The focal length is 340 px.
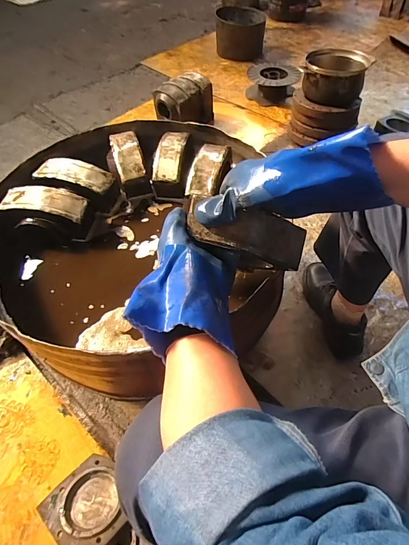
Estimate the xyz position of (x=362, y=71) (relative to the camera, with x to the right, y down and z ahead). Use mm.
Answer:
(543, -690, 1106)

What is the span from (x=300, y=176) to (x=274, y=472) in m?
0.267

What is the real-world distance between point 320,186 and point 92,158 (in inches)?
24.64

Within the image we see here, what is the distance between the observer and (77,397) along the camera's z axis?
0.854 m

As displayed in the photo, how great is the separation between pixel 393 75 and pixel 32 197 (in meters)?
1.881

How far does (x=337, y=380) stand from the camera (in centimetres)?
81.4

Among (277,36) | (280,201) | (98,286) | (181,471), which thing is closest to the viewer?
(181,471)

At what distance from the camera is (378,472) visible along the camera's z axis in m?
0.303

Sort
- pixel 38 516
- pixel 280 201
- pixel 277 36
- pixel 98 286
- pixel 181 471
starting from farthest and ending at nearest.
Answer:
pixel 277 36 > pixel 38 516 > pixel 98 286 > pixel 280 201 > pixel 181 471

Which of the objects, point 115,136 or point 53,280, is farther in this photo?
point 115,136

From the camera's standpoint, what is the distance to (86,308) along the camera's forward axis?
615 mm

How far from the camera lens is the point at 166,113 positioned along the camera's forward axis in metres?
1.414

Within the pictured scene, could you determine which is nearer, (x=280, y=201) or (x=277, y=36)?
(x=280, y=201)

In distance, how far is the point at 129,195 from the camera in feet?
2.543

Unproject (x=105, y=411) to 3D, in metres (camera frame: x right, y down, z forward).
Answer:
(-0.232, 0.331, 0.820)

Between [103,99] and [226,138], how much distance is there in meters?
1.248

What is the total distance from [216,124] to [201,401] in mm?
1492

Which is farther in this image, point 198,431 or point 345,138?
point 345,138

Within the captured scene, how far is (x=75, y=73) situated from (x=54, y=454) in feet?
6.548

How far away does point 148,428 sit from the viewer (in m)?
0.322

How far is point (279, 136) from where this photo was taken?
1.391 metres

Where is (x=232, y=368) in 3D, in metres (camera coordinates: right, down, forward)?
(0.026, 0.085, 0.299)

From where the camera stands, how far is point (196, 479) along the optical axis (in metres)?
0.217
